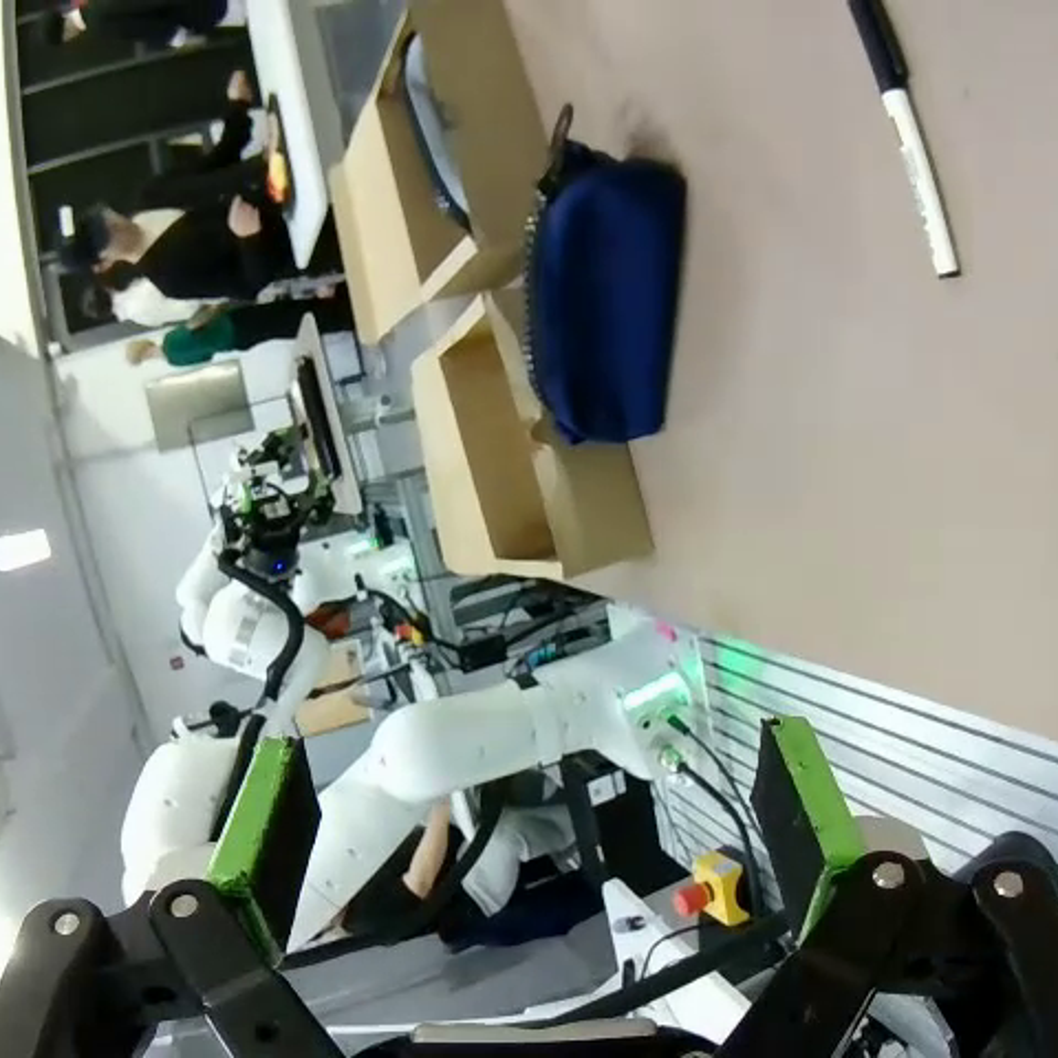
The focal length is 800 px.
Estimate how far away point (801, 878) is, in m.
0.110
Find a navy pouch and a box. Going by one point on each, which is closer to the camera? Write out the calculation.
Navy pouch: pixel (605, 241), depth ≈ 48.9 cm
Box: pixel (585, 519), depth ≈ 64.0 cm
Compare the depths: 48.9 < 64.0
Closer to the camera: navy pouch
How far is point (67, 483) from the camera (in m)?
5.081
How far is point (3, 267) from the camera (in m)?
4.614
